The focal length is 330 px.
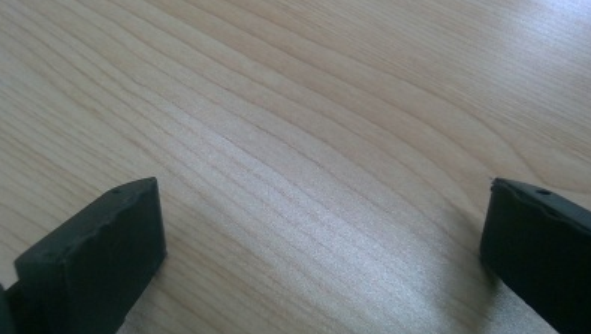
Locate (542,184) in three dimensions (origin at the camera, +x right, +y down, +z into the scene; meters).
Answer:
(0.082, 0.006, 0.107)

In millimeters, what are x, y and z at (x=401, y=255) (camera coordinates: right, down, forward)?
(32, 26, 97)

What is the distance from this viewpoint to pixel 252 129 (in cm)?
11.6

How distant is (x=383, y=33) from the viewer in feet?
0.45

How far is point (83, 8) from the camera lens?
144mm

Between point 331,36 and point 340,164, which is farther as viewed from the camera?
point 331,36

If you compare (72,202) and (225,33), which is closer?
(72,202)

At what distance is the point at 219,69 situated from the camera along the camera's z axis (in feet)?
0.42

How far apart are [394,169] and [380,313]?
4.5 cm

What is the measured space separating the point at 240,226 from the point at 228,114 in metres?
0.04

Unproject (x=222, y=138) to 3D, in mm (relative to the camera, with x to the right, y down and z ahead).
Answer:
(-26, -10, 114)

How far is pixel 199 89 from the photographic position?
4.87 inches

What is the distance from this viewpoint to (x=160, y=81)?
12.5cm

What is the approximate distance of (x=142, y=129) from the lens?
116 mm

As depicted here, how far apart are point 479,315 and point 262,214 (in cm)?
6.8

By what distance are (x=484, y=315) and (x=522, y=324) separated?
0.034 feet

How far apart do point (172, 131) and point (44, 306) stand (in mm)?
73

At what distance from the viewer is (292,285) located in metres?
0.09

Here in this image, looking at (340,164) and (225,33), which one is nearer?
(340,164)

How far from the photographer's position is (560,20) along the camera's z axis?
0.14 meters

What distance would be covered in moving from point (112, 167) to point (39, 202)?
25 mm
